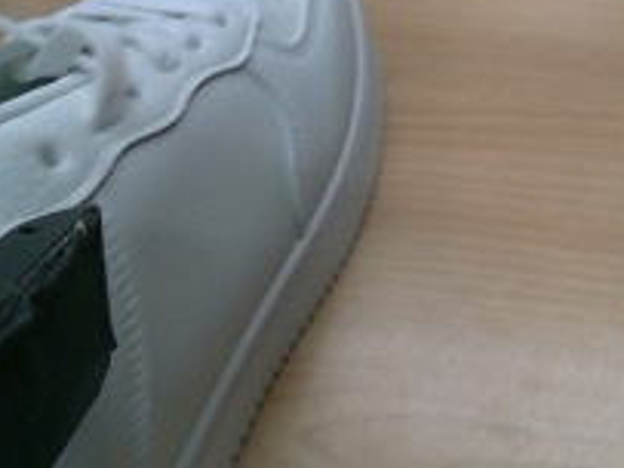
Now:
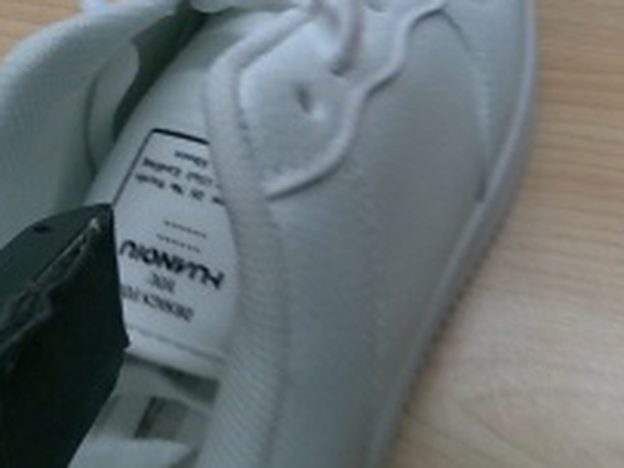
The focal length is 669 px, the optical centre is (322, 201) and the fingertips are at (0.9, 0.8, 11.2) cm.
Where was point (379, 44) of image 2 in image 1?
[157, 102]
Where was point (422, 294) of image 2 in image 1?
[227, 333]
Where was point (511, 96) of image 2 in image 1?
[337, 141]
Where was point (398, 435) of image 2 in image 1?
out of view
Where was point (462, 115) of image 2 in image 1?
[264, 160]
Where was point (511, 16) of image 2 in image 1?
[331, 68]
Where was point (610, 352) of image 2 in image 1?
[439, 375]
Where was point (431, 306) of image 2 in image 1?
[243, 345]
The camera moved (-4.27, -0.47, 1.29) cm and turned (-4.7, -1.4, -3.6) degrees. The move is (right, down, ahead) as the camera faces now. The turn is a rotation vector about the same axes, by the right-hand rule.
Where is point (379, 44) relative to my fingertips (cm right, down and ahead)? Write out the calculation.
Same point in image 1: (157, 102)
Lens distortion: small
Without the rotation = (157, 102) rotated by (4.7, 1.4, 3.6) degrees = (180, 36)
Shift in x = 180 - 379 = -199 px
Pixels from centre = 180 - 322 = -142 px
Depth = (focal length × move right - pixels from centre × move ahead) / shift = (669 × (-4.27) - (-142) × 1.29) / (-199) = (-2856.63 - (-183.18)) / (-199) = -2673.45 / (-199) = 13.4 cm
Right of the camera = (x - centre x) × depth / focal length = (379 - 322) × 13.4 / 669 = 1.1 cm
Down from the camera = (y - centre y) × depth / focal length = (44 - 201) × 13.4 / 669 = -3.1 cm
Offset = (right, down, depth) - fingertips = (1.1, -3.1, 13.4) - (0.9, 0.8, 11.2) = (0.2, -3.9, 2.2) cm
If I closed now, would that point be between the fingertips? no
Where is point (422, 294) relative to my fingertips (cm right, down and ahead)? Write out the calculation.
Same point in image 1: (227, 333)
Lens distortion: small
Without the rotation = (227, 333) rotated by (4.7, 1.4, 3.6) degrees = (238, 271)
Shift in x = 238 - 422 = -184 px
Pixels from centre = 238 - 322 = -84 px
Depth = (focal length × move right - pixels from centre × move ahead) / shift = (669 × (-4.27) - (-84) × 1.29) / (-184) = (-2856.63 - (-108.36)) / (-184) = -2748.27 / (-184) = 14.9 cm
Right of the camera = (x - centre x) × depth / focal length = (422 - 322) × 14.9 / 669 = 2.2 cm
Down from the camera = (y - centre y) × depth / focal length = (294 - 201) × 14.9 / 669 = 2.1 cm
Offset = (right, down, depth) - fingertips = (2.2, 2.1, 14.9) - (0.9, 0.8, 11.2) = (1.3, 1.3, 3.7) cm
If I closed now, would that point be between the fingertips? no
